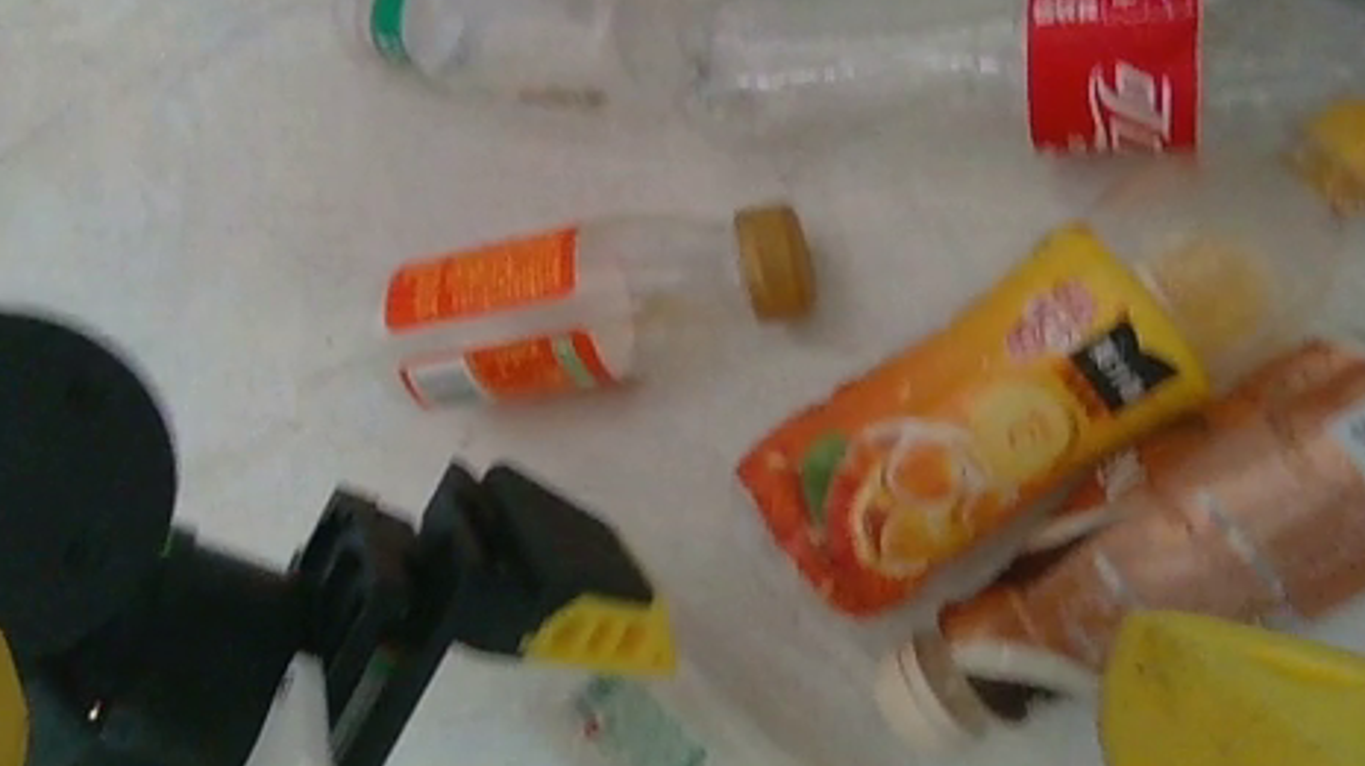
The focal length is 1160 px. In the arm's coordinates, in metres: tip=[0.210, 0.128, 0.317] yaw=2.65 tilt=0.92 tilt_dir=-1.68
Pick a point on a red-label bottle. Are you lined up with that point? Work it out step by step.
Red-label bottle: pixel (1020, 66)
Spot straight below the gripper: (988, 682)
Gap right in the image ≈ 0.038 m
Gap up in the image ≈ 0.176 m
Image right, in the arm's axes = (cos(yaw), sin(yaw)) = (cos(2.65), sin(2.65)) = (-0.882, 0.472)
Image up, in the arm's axes = (-sin(yaw), cos(yaw)) = (-0.472, -0.882)
Move = gap right × image right + gap up × image up = 0.038 × (-0.882, 0.472) + 0.176 × (-0.472, -0.882) = (-0.117, -0.137) m
Goal = tip + move = (0.210, 0.128) + (-0.117, -0.137) = (0.093, -0.009) m
Distance to move = √((-0.117)² + (-0.137)²) = 0.180 m
Lined up (within 0.02 m)? 0.180 ≥ 0.02, so no
